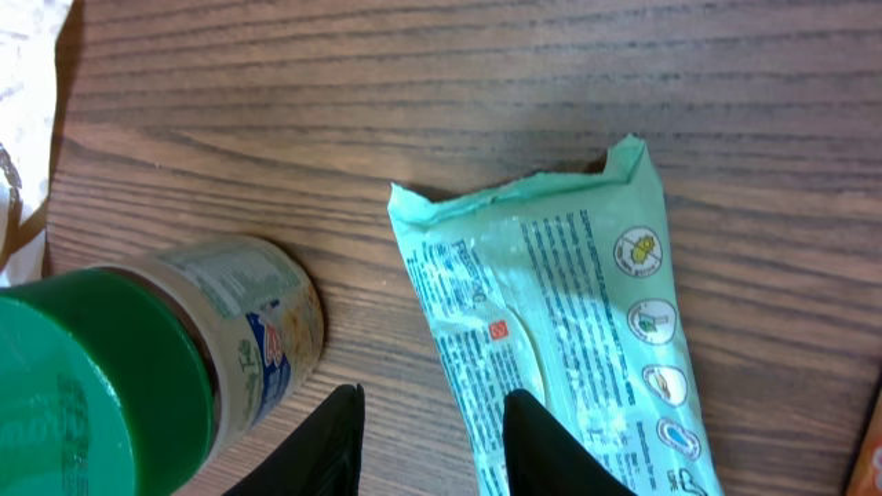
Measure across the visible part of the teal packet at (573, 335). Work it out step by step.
Physical size ≈ 6.9 cm
Endpoints: (442, 363), (679, 314)
Size in pixels = √((679 - 442)² + (363 - 314)²) = 242 px
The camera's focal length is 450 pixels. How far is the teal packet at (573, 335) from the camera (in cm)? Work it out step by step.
Distance from the camera = focal length × physical size / size in pixels = 450 × 6.9 / 242 = 12.8 cm
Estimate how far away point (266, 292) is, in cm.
14.4
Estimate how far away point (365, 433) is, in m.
0.178
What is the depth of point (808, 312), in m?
0.130
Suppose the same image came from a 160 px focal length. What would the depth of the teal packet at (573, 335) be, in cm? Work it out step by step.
Distance from the camera = focal length × physical size / size in pixels = 160 × 6.9 / 242 = 4.6 cm
